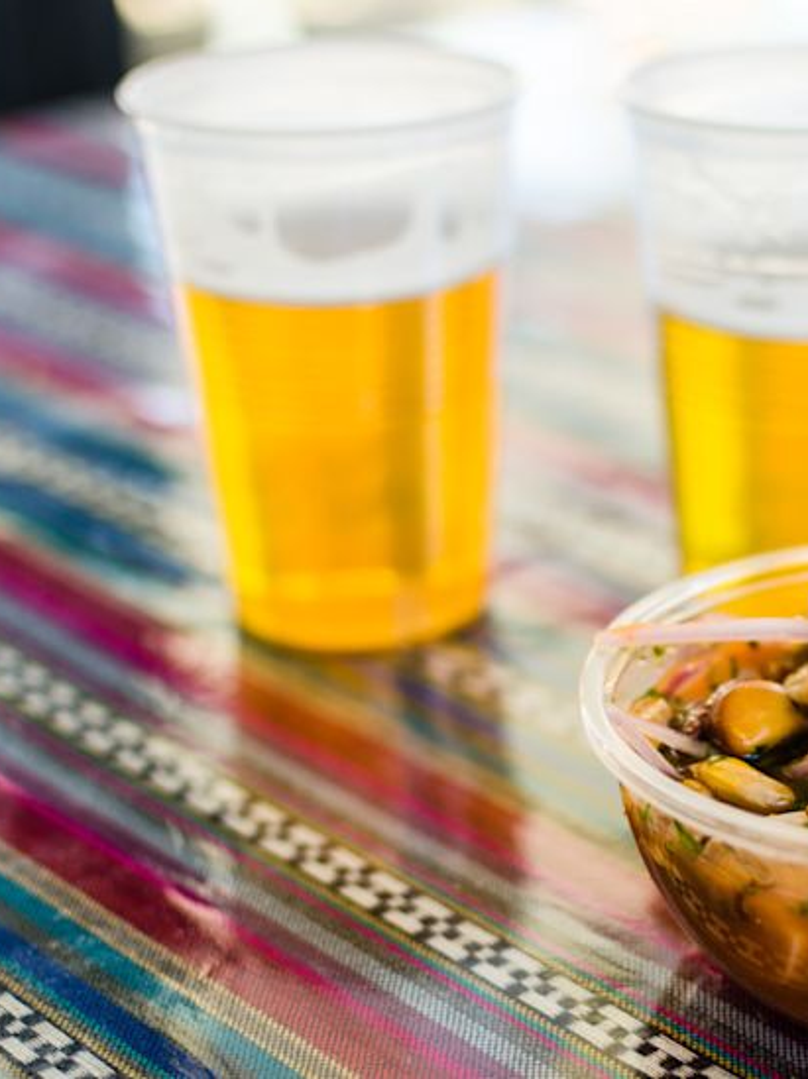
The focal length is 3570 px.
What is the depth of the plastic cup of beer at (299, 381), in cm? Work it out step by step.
Edges: (326, 38), (322, 651)
Actual size ≈ 14.5 cm
Size in the image = √((326 − 322)² + (651 − 38)²) = 613 px
Distance = focal length × actual size / size in the image = 3570 × 14.5 / 613 = 84.4 cm
